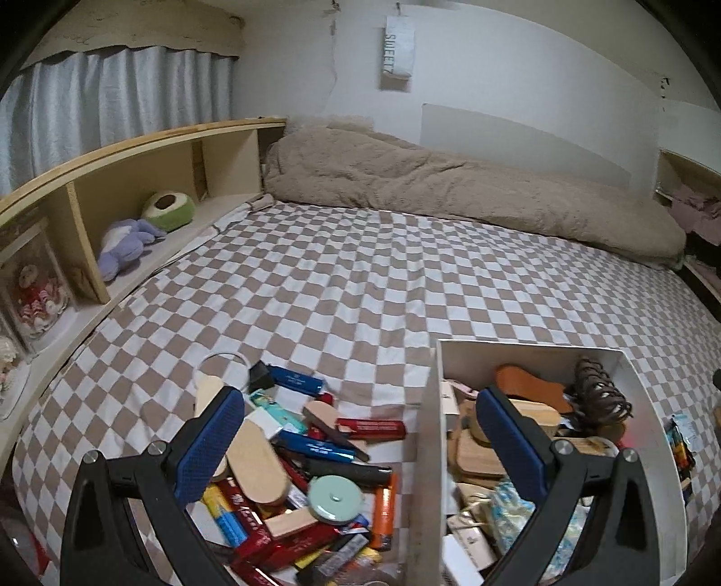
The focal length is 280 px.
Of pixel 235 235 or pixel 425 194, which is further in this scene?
pixel 425 194

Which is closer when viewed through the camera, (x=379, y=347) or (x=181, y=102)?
(x=379, y=347)

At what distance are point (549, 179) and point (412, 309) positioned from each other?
0.87 meters

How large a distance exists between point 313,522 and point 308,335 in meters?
0.27

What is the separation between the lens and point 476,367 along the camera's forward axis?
26.1cm

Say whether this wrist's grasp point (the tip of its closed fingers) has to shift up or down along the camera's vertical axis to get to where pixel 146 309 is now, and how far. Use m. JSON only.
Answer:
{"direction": "up", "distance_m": 0.035}

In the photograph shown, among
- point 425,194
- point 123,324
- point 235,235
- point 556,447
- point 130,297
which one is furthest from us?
point 425,194

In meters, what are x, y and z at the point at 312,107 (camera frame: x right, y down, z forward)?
(-0.198, -0.885, 0.965)

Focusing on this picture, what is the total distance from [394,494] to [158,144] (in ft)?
2.39

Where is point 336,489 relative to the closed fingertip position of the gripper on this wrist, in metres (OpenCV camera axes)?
(-0.018, 0.124, 0.077)

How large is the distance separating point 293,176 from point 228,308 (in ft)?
1.99

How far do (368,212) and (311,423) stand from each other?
710 mm

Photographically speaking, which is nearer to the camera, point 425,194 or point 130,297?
point 130,297

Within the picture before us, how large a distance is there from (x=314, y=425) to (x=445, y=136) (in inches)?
45.63

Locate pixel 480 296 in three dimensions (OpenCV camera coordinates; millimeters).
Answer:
(238, -25, 503)

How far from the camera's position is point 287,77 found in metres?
0.88

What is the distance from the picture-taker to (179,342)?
356 mm

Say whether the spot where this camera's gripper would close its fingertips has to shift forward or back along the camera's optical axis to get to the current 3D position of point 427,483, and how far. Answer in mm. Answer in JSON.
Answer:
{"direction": "forward", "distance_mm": 50}

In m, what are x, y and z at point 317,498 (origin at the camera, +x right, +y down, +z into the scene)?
(-0.034, 0.160, 0.194)

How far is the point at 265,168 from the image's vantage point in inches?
35.03

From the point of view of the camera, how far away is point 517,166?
3.086ft

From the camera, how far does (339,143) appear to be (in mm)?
824

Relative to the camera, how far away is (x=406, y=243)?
2.212 ft

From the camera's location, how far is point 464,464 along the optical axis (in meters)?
0.18

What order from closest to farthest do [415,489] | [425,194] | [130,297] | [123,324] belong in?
[415,489] < [123,324] < [130,297] < [425,194]

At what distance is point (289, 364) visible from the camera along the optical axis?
363 millimetres

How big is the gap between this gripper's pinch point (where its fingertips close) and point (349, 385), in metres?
0.22
